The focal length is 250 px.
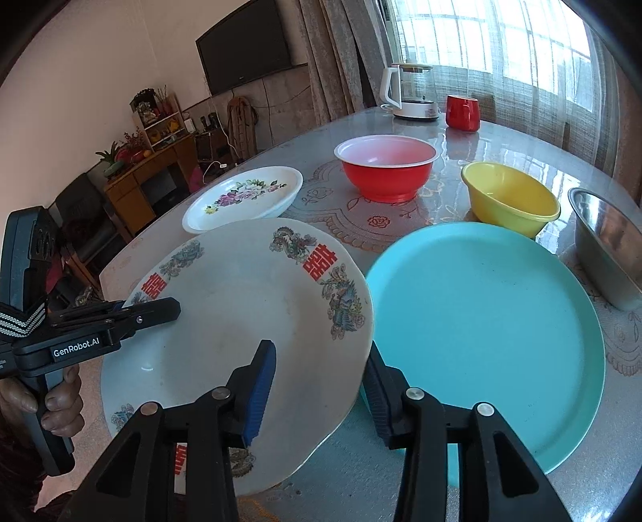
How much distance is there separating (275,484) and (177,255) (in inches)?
7.38

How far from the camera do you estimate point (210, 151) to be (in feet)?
6.070

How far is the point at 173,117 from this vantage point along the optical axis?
79.56 inches

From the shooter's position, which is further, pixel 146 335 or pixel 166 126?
pixel 166 126

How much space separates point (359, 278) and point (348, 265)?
0.013 m

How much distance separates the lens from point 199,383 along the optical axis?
14.1 cm

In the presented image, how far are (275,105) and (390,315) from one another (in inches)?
67.11

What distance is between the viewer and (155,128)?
1933 millimetres

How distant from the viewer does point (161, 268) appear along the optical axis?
0.607 ft

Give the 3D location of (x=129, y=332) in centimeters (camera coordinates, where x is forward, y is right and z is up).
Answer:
(13.0, -12.5, -3.4)

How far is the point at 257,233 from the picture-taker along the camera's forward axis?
7.32 inches

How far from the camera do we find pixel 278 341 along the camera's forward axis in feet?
0.493

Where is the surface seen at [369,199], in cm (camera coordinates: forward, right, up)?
(26.0, 6.0, 9.0)

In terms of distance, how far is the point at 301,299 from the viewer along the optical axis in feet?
0.516

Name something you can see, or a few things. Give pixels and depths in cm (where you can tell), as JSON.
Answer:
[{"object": "red bowl", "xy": [385, 160]}, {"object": "kettle", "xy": [413, 96], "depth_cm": 47.0}, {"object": "teal plate", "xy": [481, 321], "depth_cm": 13.6}, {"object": "red mug", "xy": [463, 112], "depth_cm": 38.7}, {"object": "steel bowl", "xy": [606, 245]}, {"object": "yellow bowl", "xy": [509, 192], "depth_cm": 20.9}]

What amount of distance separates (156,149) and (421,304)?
2.940m

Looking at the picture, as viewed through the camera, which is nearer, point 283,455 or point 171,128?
point 283,455

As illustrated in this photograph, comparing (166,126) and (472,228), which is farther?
(166,126)
